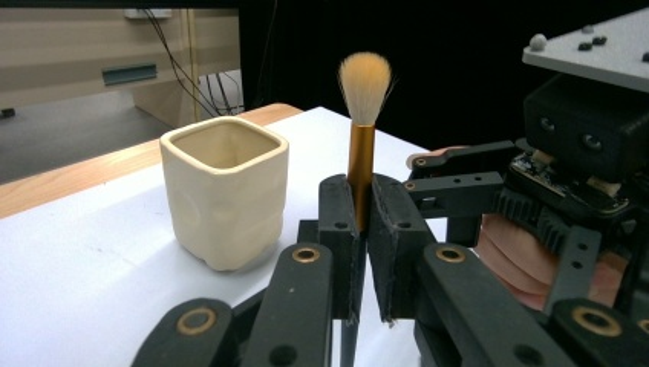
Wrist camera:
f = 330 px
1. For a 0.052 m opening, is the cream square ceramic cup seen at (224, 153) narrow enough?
no
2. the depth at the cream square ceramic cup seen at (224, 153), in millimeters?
313 mm
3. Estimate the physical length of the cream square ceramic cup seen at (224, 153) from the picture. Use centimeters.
13.4 cm
